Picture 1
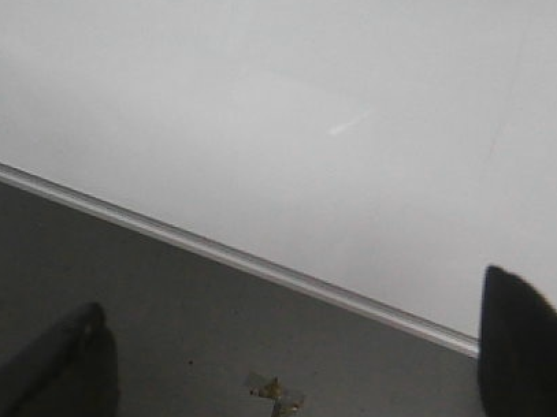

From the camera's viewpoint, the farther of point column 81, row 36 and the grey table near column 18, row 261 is the grey table near column 18, row 261.
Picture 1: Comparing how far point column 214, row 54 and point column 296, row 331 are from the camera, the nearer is point column 214, row 54.
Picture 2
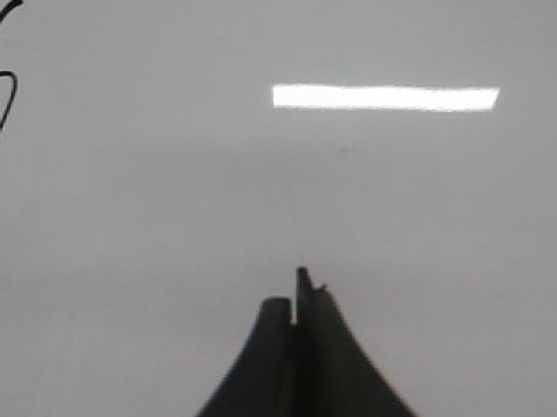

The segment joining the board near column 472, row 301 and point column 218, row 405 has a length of 30.4 cm.
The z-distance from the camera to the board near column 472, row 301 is 36.4 cm.
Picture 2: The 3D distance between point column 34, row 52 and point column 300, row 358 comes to 32.0 cm.
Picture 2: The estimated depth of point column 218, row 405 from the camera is 8.2 cm.
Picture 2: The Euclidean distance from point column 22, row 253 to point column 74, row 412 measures 9.2 cm.
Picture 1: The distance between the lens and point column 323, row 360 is 115.8 cm.
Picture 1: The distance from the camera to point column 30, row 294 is 119.9 cm.
